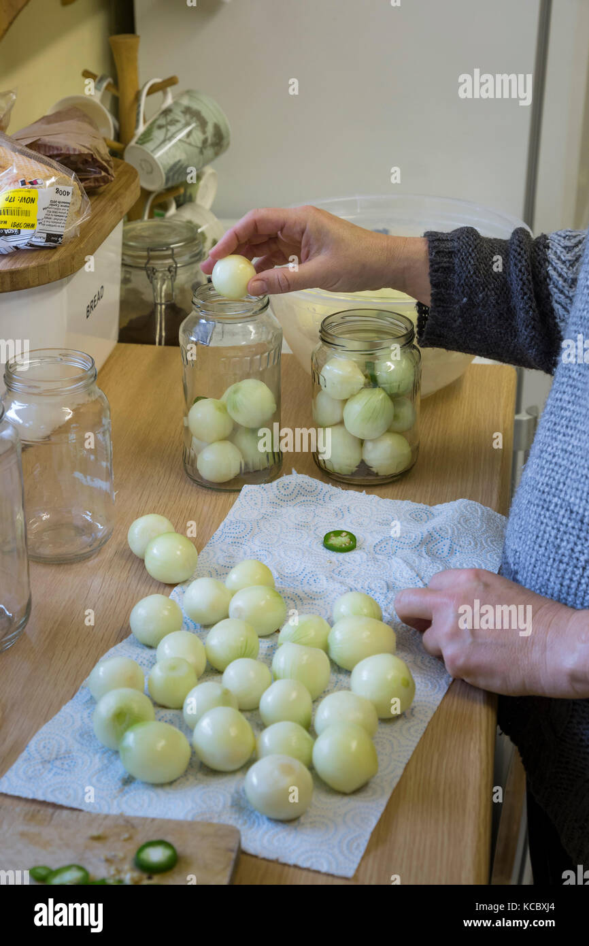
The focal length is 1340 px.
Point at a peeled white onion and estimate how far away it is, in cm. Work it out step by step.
Position in the image: (345, 757)
Endpoints: (334, 723), (354, 791)
Apparent size = √((354 − 334)² + (791 − 723)²) = 71 px
Physical size ≈ 4.7 cm
Distance from the camera = focal length × physical size ÷ apparent size = 1340 × 4.7 ÷ 71 = 88.7 cm
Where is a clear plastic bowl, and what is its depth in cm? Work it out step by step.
Position in the image: (398, 224)
Endpoints: (292, 351), (475, 203)
Apparent size = √((475 − 292)² + (351 − 203)²) = 235 px
Physical size ≈ 23.3 cm
Distance from the camera = focal length × physical size ÷ apparent size = 1340 × 23.3 ÷ 235 = 132.9 cm
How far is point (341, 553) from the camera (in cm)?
109.3
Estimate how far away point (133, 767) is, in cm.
89.2
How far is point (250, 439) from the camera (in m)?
1.18
